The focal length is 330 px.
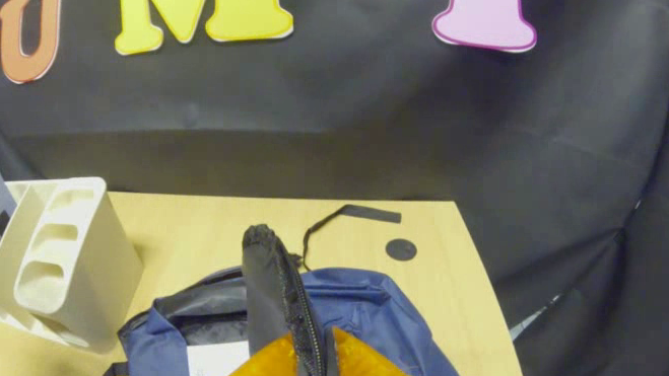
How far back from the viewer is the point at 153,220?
648 millimetres

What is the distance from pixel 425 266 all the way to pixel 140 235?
1.844 ft

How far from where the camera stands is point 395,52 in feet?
1.596

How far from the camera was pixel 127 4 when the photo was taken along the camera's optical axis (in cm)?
46.4

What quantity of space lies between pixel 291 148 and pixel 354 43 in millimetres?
244

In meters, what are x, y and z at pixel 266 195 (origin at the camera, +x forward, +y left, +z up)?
(0.706, 0.144, -0.015)

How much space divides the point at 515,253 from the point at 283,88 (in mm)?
628

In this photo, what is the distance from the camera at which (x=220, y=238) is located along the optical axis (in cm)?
60.0

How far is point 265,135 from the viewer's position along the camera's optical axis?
596 millimetres

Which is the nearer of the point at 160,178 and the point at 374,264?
the point at 374,264

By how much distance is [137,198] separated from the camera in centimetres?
72.4

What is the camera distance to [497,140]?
549mm

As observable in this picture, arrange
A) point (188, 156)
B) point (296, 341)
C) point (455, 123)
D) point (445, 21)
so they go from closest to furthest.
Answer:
point (296, 341)
point (445, 21)
point (455, 123)
point (188, 156)

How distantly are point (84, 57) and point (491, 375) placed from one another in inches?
38.76

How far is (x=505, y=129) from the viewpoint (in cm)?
53.2

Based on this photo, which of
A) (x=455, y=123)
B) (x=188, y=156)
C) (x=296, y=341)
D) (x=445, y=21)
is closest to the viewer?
(x=296, y=341)

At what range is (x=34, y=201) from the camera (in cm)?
43.8

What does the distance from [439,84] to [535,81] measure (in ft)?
0.571

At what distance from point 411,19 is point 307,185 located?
0.409 meters

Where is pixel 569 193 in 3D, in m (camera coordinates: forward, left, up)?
(0.563, -0.479, 0.001)

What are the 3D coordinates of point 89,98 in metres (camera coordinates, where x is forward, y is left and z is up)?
(0.582, 0.542, 0.246)
